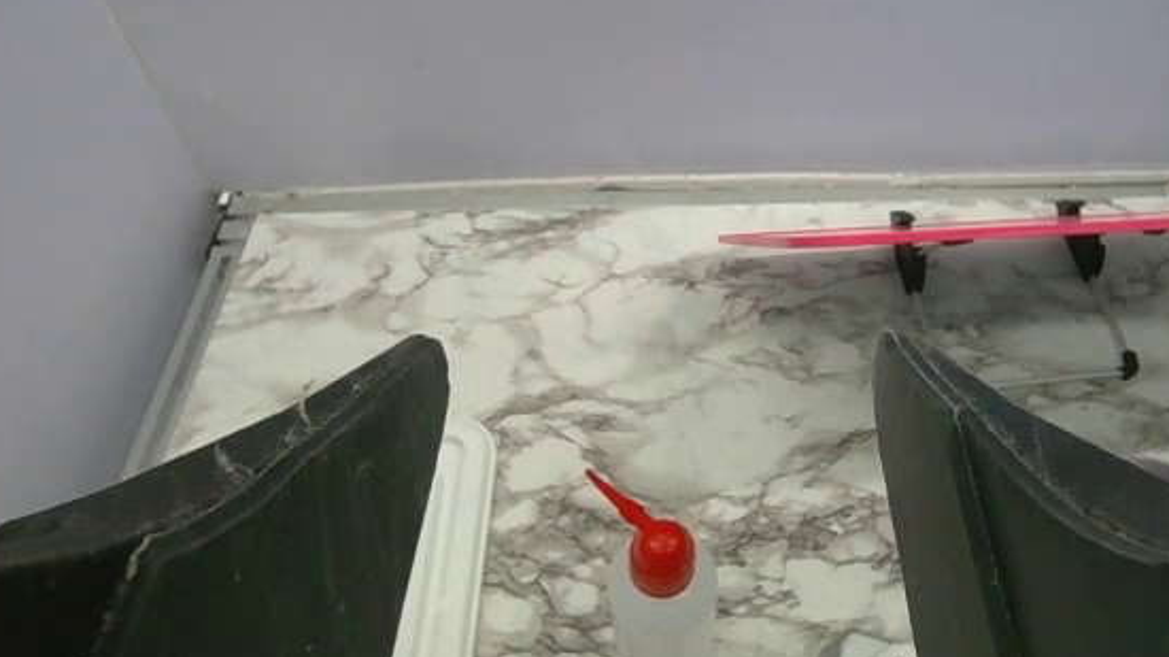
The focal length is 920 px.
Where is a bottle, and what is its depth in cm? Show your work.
Location: (659, 577)
Edges: (607, 584), (712, 566)
Span in the image = sqrt((712 - 607)^2 + (584 - 566)^2) = 107 px
Physical span ≈ 5.5 cm
Depth = focal length * physical span / span in the image = 920 * 5.5 / 107 = 47.3 cm
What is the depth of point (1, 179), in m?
0.560
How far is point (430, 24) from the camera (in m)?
0.706
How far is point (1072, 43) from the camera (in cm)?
75.0
